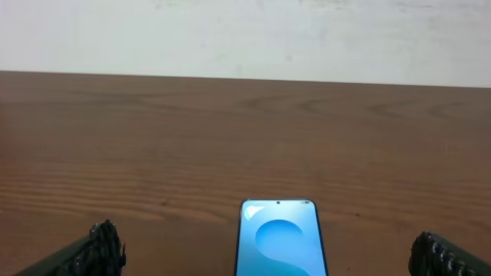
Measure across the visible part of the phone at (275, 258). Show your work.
Actual size ≈ 7.5 cm
Edge pixels: (236, 258), (324, 258)
Size in pixels = 324 - 236 = 88 px
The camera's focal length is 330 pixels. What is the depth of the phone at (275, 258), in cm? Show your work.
Distance from the camera = focal length × actual size / size in pixels = 330 × 7.5 / 88 = 28.1 cm
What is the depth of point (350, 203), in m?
0.35
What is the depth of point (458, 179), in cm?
38.8
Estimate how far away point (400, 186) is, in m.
0.38
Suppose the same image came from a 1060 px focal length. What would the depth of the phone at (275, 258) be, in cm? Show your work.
Distance from the camera = focal length × actual size / size in pixels = 1060 × 7.5 / 88 = 90.3 cm
